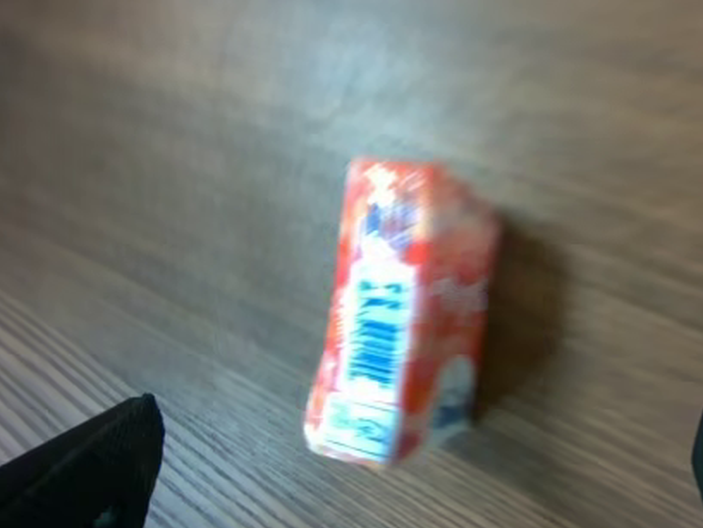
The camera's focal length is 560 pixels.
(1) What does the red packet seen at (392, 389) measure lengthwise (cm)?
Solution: 7.2 cm
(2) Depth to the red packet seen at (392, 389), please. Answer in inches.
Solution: 5.1 in
